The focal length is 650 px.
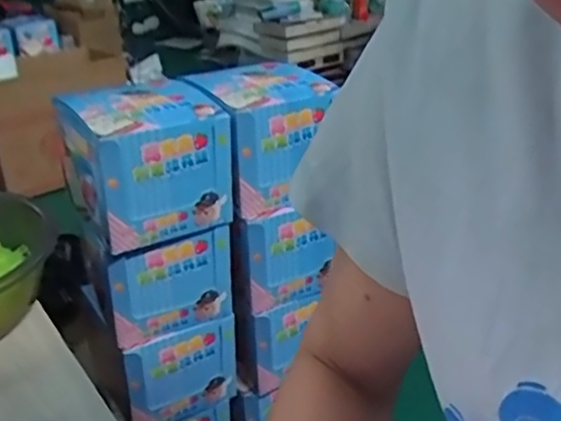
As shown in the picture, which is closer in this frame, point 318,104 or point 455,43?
point 455,43

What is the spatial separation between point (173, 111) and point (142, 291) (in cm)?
20.8

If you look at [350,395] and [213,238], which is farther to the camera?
[213,238]

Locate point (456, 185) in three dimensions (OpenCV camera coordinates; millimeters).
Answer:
(70, -10, 259)

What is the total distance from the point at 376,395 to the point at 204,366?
1.552 ft

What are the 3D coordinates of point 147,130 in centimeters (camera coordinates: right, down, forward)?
(-13.9, -8.4, 68.5)

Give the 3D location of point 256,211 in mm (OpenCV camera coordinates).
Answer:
(-29, 2, 784)

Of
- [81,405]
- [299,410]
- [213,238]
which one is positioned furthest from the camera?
[213,238]

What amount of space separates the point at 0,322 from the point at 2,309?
0.019m

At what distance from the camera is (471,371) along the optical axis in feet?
0.858

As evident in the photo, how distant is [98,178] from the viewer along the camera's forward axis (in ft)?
2.248

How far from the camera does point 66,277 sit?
122.6cm

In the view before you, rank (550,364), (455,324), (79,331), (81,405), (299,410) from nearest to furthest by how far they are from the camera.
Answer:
(550,364), (455,324), (299,410), (81,405), (79,331)

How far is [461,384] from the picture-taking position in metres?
0.269

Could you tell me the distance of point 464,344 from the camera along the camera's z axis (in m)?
0.263

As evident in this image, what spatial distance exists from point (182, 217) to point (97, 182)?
10.0cm

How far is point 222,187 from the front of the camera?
75.1cm

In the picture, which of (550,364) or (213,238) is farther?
(213,238)

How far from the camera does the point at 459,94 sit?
0.845 ft

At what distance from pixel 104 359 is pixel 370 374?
1.964 ft

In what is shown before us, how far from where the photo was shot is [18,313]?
0.602 meters

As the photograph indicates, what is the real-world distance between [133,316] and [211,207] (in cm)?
15.5

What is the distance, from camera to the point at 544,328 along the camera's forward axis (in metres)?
0.241
